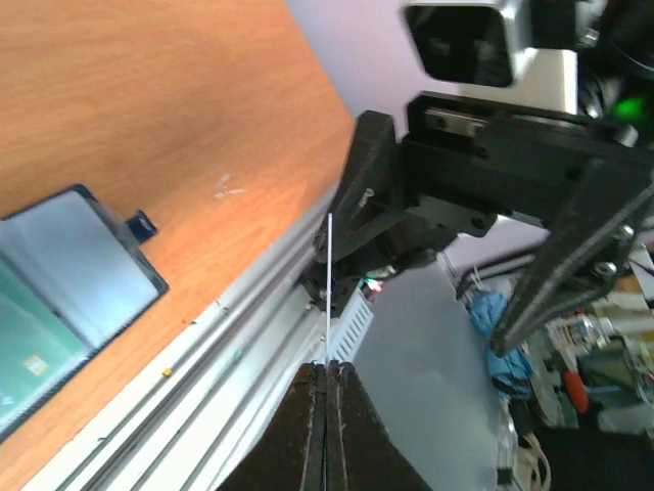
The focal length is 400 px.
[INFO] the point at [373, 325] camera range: 21 inches
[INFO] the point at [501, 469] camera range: 27 inches
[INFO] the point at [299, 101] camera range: 23 inches
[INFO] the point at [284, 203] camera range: 19 inches
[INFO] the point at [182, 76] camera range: 16 inches
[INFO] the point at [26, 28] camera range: 12 inches
